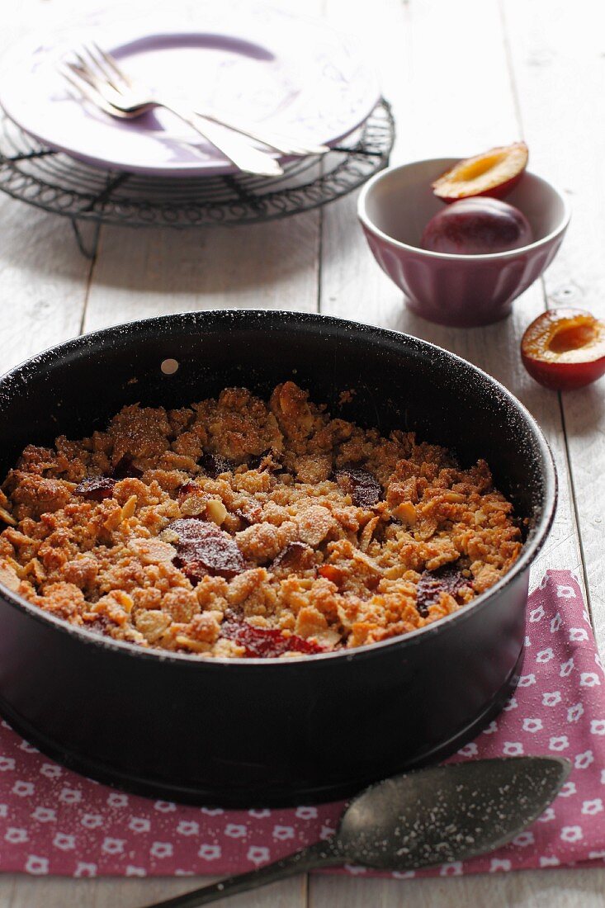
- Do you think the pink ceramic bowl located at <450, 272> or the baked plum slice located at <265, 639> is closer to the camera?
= baked plum slice
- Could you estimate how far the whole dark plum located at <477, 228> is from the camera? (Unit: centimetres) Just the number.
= 80.4
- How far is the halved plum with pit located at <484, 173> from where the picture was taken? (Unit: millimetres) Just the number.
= 848
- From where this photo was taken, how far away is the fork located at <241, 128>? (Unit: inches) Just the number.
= 33.2
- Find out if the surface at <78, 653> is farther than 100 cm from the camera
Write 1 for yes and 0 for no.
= 0
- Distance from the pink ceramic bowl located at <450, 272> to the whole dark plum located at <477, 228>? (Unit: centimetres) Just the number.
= 2.6
